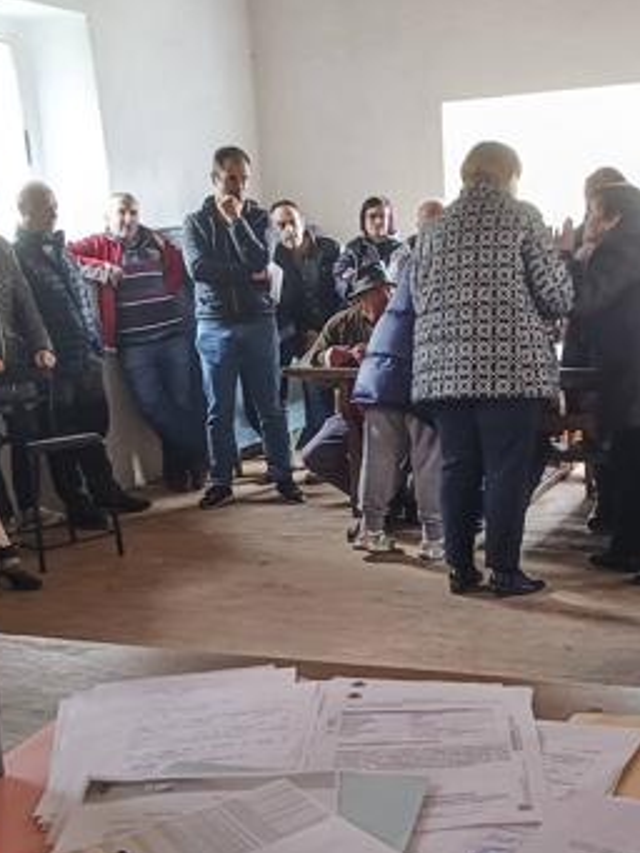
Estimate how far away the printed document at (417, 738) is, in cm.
107.2
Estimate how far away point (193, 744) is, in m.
1.135
